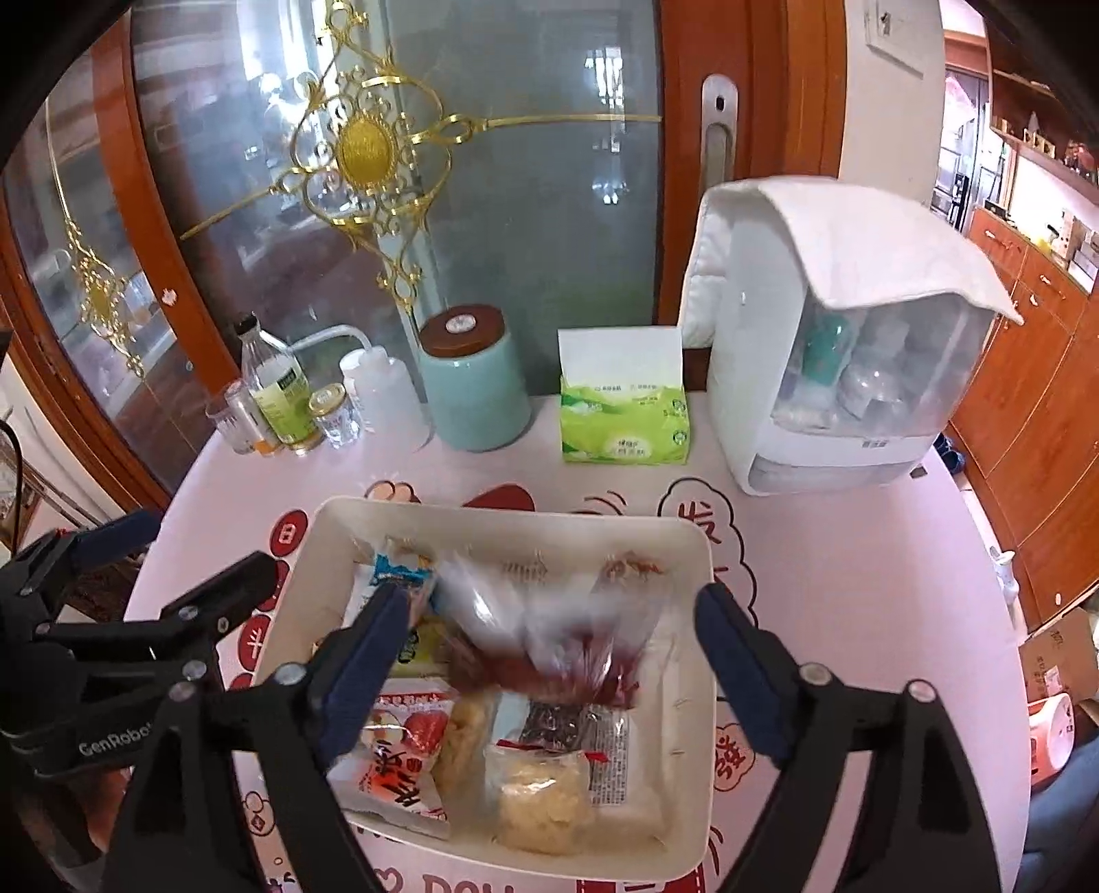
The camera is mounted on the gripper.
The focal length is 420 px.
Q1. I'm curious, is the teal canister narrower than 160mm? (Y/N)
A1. Y

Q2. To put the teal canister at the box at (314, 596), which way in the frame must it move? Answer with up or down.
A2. down

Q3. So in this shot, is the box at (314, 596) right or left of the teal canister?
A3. left

